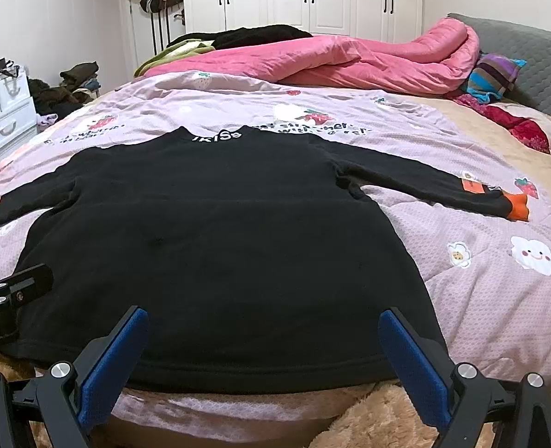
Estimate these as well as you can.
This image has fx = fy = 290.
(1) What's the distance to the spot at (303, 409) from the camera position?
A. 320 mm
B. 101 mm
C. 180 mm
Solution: C
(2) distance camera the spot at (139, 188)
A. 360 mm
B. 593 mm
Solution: A
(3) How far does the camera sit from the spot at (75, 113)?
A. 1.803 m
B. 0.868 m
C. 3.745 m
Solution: B
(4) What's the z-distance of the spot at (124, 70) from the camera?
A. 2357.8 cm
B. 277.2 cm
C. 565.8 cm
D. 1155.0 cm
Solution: B
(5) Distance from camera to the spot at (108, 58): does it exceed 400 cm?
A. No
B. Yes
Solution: A
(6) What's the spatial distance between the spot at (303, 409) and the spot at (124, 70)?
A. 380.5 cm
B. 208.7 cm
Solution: A
